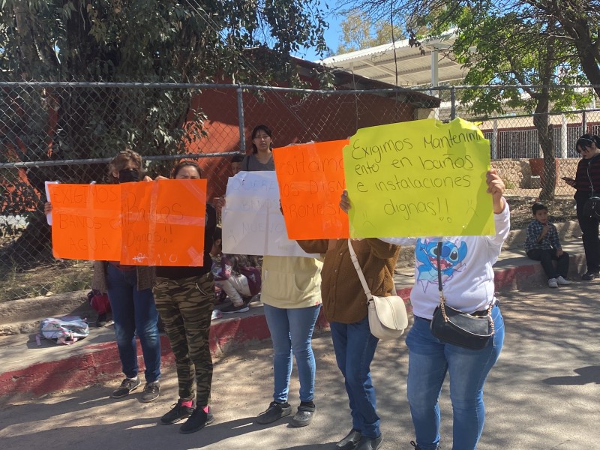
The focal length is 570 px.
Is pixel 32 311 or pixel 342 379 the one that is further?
pixel 32 311

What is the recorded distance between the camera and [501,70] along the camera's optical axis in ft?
43.2

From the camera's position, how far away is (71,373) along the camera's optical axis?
4.77 m

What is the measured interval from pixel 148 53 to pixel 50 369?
14.6 ft

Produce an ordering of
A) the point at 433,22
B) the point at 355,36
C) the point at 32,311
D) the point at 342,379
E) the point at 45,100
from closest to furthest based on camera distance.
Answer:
the point at 342,379 → the point at 32,311 → the point at 45,100 → the point at 433,22 → the point at 355,36

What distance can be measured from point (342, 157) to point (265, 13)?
590 centimetres

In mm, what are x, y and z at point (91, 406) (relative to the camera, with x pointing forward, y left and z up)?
(4387, 1612, -1398)

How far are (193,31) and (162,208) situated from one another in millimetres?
4952

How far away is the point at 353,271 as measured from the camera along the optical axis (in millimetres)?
3303

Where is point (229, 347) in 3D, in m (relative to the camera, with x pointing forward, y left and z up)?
(5.53, 0.68, -1.19)

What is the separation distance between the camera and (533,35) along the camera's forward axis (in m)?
10.6

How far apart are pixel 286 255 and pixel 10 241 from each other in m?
5.45

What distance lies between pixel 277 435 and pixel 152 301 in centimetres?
141

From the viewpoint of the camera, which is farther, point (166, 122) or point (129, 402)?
point (166, 122)

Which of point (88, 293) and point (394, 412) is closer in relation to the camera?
point (394, 412)

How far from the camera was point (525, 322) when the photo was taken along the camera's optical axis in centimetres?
595

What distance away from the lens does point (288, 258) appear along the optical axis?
385 centimetres

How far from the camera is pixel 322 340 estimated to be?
574 cm

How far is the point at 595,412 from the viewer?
12.4ft

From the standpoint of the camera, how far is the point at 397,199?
2.84 metres

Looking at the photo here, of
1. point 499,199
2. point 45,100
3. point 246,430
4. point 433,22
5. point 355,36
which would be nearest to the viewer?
point 499,199

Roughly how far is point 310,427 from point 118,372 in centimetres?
201

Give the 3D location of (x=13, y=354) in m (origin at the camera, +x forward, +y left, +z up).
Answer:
(5.03, 2.54, -1.15)
